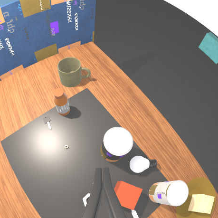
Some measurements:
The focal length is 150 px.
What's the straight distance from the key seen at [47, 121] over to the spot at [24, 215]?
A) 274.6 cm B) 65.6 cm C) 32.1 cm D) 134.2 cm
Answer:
C
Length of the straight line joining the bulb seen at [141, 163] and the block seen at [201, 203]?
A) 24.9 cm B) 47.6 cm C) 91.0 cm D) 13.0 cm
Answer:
A
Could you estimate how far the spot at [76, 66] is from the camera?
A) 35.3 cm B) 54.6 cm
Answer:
B
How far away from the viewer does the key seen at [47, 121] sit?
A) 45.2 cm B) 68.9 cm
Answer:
A
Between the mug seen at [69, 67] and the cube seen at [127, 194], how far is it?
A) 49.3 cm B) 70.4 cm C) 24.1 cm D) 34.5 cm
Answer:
A
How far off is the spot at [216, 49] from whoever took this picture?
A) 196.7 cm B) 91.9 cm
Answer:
A
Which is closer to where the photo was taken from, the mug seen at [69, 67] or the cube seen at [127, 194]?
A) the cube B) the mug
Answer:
A
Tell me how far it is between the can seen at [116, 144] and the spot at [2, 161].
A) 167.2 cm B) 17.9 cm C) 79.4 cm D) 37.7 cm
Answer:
D
